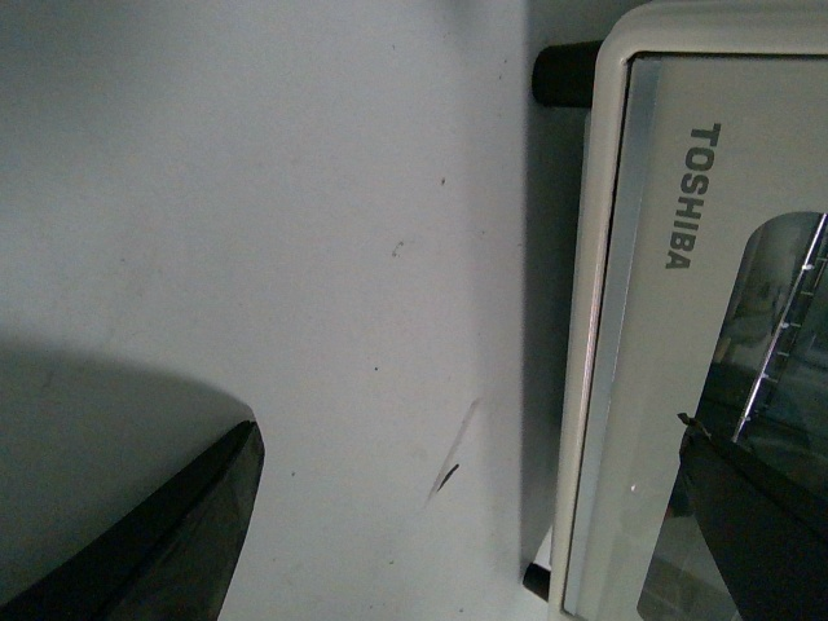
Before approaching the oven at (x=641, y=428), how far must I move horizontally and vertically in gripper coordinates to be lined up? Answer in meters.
right by 0.066 m; down by 0.047 m
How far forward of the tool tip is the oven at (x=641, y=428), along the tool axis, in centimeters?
approx. 5.1 cm
